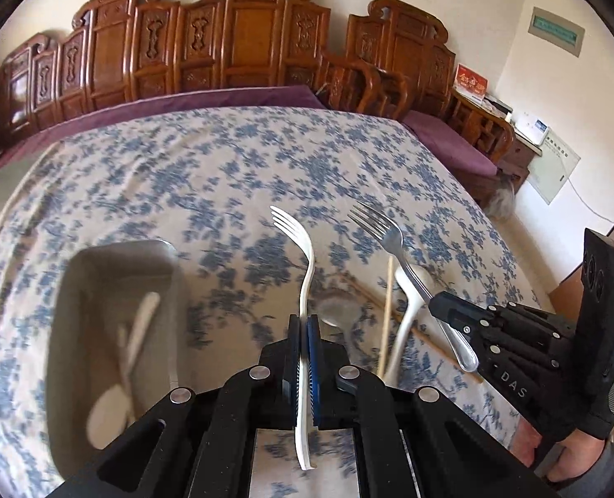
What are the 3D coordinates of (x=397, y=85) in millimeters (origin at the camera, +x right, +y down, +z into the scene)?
(299, -542, 677)

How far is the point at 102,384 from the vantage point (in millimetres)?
145

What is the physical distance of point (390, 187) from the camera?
397mm

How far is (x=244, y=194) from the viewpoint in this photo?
0.32 meters

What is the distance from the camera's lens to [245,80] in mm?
962

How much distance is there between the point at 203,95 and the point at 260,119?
615 millimetres

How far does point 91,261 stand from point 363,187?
368 mm

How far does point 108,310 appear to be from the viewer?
0.19m

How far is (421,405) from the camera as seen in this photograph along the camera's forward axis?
0.192 feet

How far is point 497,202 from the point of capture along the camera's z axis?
131.3 centimetres

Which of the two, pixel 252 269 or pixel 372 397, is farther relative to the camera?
pixel 252 269

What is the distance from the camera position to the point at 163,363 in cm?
17.5

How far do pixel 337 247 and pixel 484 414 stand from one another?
262 mm

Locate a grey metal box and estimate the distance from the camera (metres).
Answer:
(166, 276), 0.222 metres

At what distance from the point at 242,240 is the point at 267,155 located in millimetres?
187

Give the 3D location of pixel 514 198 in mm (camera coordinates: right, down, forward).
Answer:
(1418, -361, 1291)

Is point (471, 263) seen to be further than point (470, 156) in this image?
No

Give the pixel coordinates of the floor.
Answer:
(524, 234)

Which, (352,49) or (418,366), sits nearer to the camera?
(418,366)

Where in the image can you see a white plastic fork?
[303,300]
